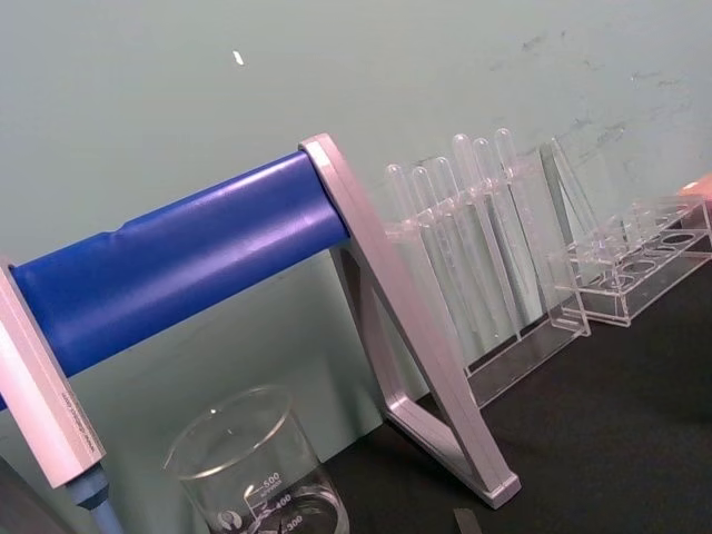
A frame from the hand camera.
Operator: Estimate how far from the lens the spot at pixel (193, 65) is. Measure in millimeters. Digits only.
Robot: 332
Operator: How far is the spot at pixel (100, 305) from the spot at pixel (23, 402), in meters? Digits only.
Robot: 0.057
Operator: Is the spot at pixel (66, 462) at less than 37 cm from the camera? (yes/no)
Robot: yes
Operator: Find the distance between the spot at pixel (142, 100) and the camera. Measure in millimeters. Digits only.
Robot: 326
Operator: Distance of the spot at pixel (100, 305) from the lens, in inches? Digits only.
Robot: 9.4
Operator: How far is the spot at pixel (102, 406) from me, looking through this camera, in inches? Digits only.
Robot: 14.4
